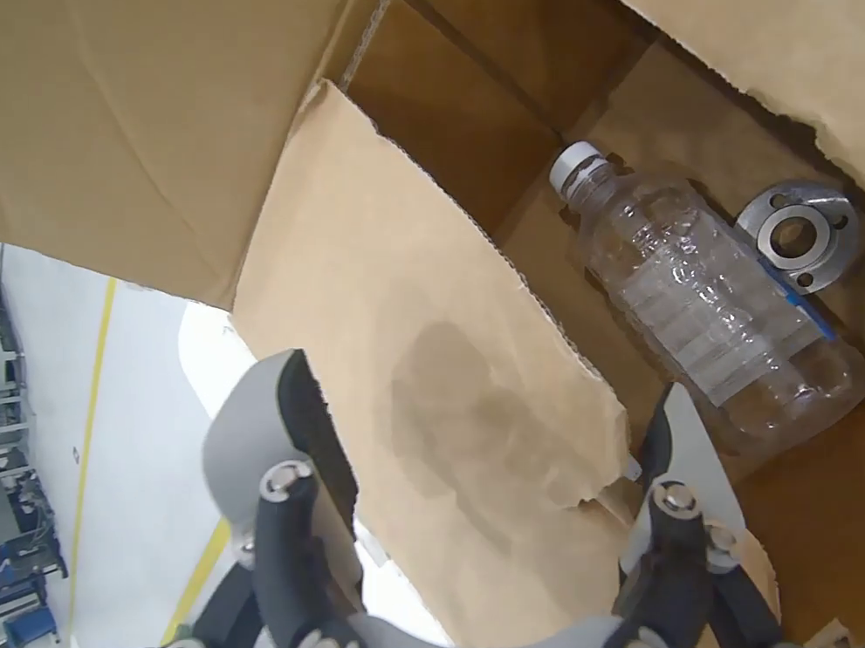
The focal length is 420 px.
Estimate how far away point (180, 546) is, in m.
2.12
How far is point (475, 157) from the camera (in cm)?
23.7
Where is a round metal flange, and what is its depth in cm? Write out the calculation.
Pixel: (819, 213)
Edge pixels: (768, 188), (845, 269)
Apparent size = sqrt((845 - 768)**2 + (269 - 188)**2) = 112 px
True size ~ 5.7 cm
Depth = focal length * true size / apparent size = 420 * 5.7 / 112 = 21.4 cm
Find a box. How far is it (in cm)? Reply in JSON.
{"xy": [140, 120], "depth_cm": 14.5}
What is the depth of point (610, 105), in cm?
25.3
